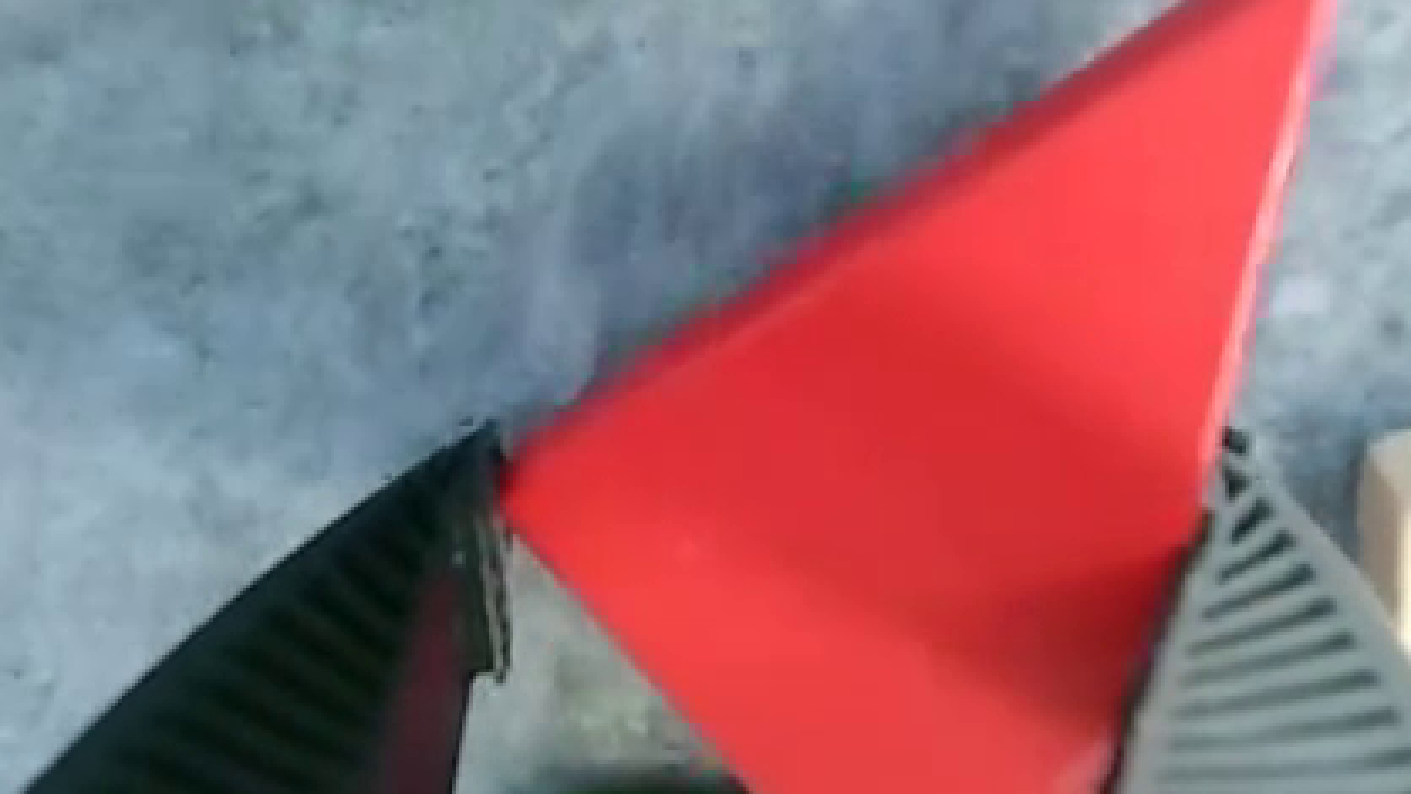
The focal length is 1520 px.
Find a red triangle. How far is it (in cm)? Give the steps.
Position in the image: (882, 515)
Edges: (673, 339), (1201, 506)
Apparent span = sqrt((1201 - 673)^2 + (506 - 339)^2) = 554 px
Physical span: about 3.7 cm
Depth = focal length * physical span / apparent span = 1520 * 3.7 / 554 = 10.2 cm
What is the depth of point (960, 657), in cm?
11.3
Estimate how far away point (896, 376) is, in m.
0.102
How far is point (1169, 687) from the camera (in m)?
0.091
